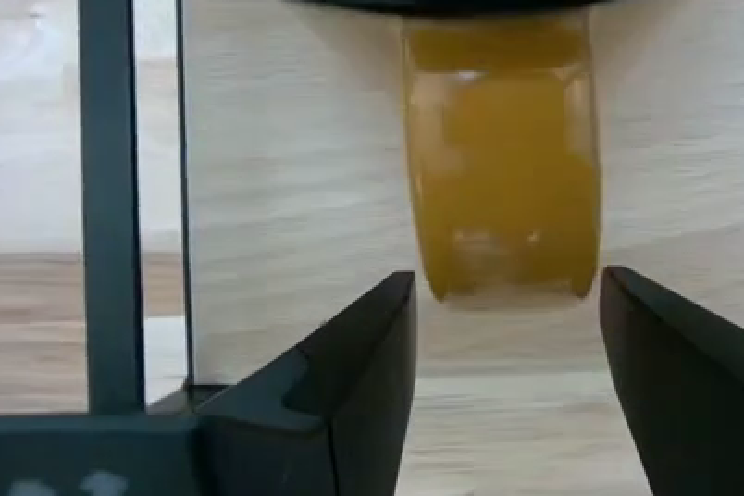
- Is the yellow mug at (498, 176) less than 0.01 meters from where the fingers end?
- Nope.
